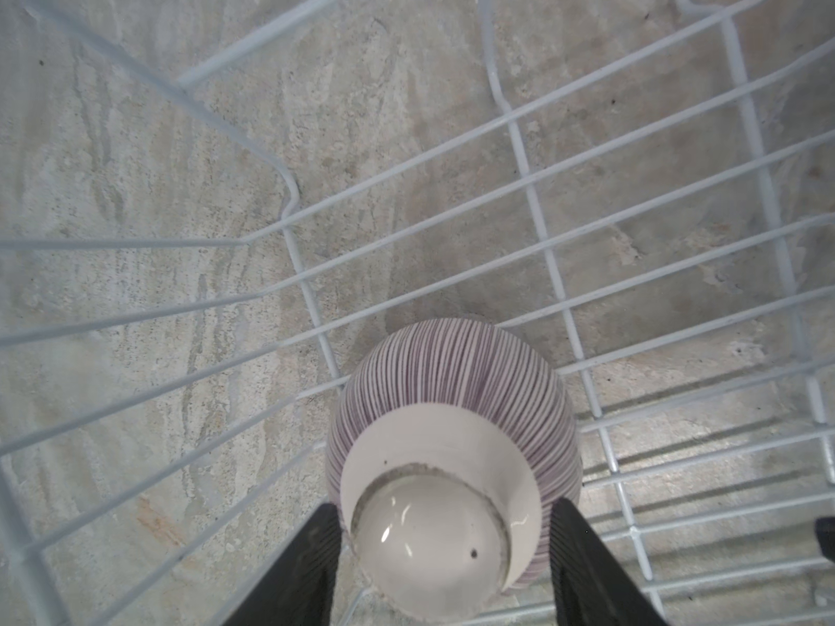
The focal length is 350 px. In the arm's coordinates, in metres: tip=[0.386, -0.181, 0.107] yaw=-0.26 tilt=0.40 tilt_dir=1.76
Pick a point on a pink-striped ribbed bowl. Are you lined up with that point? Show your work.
Pink-striped ribbed bowl: at (471, 448)
Going straight down, the gripper lands at: (439, 506)
Error right in the image ≈ 0.009 m
Error up in the image ≈ 0.014 m
Image right, in the arm's axes = (cos(yaw), sin(yaw)) = (cos(-0.26), sin(-0.26)) = (0.966, -0.257)
Image up, in the arm's axes = (-sin(yaw), cos(yaw)) = (0.257, 0.966)
Move = error right * image right + error up * image up = 0.009 * (0.966, -0.257) + 0.014 * (0.257, 0.966) = (0.012, 0.011) m
New position = tip + move = (0.386, -0.181) + (0.012, 0.011) = (0.398, -0.170) m
Distance to move = sqrt(0.012^2 + 0.011^2) = 0.016 m
Lined up (within 0.02 m)? 0.016 < 0.02, so yes
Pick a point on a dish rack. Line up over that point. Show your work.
Dish rack: at (704, 20)
Going straight down, the gripper lands at: (439, 506)
Error right in the image ≈ 0.099 m
Error up in the image ≈ 0.163 m
Image right, in the arm's axes = (cos(yaw), sin(yaw)) = (cos(-0.26), sin(-0.26)) = (0.966, -0.257)
Image up, in the arm's axes = (-sin(yaw), cos(yaw)) = (0.257, 0.966)
Move = error right * image right + error up * image up = 0.099 * (0.966, -0.257) + 0.163 * (0.257, 0.966) = (0.138, 0.132) m
New position = tip + move = (0.386, -0.181) + (0.138, 0.132) = (0.524, -0.049) m
Distance to move = sqrt(0.138^2 + 0.132^2) = 0.191 m
Lined up to begin with (within 0.02 m)? 0.191 >= 0.02, so no
